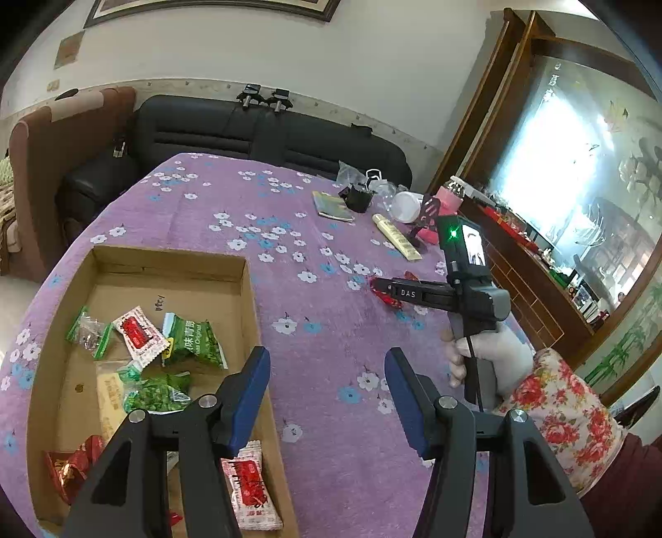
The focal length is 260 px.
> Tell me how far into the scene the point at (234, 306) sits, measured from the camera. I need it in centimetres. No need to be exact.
27 cm
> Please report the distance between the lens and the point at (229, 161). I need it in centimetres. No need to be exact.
57 cm
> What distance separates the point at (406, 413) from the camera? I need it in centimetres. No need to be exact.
8 cm
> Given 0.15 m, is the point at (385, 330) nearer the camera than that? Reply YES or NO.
NO
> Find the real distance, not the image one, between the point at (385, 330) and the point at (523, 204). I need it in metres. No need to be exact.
1.61 m
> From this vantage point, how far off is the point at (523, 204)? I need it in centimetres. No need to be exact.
123 cm
